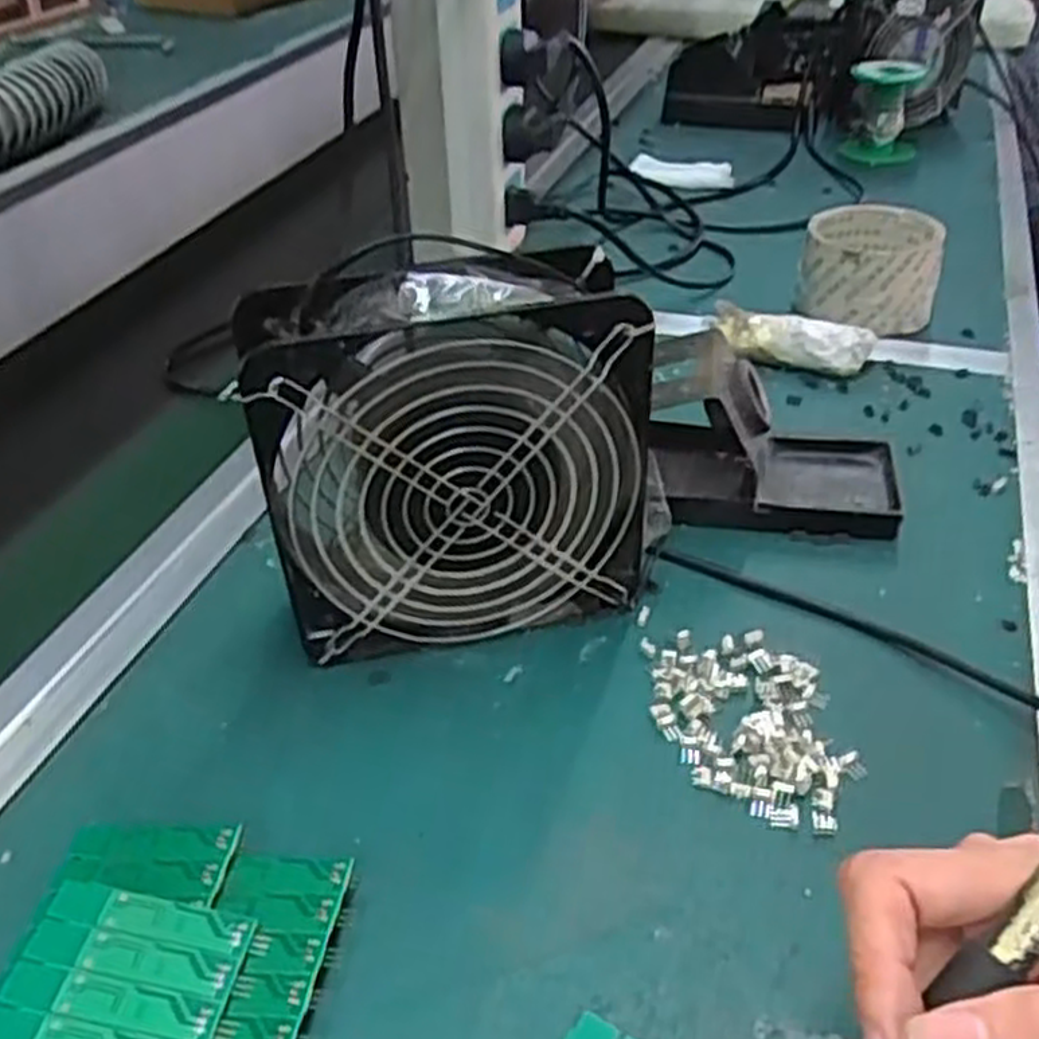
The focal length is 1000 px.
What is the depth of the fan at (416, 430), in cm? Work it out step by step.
Opposite edges: (236, 389), (650, 389)
True size ≈ 16.8 cm
Size in pixels = 650 − 236 = 414 px
Distance = focal length × true size ÷ size in pixels = 1000 × 16.8 ÷ 414 = 40.6 cm
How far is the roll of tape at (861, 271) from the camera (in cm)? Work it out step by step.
Opposite edges: (798, 269), (942, 268)
True size ≈ 9.3 cm
Size in pixels = √((942 − 798)² + (269 − 268)²) = 144 px
Distance = focal length × true size ÷ size in pixels = 1000 × 9.3 ÷ 144 = 64.6 cm
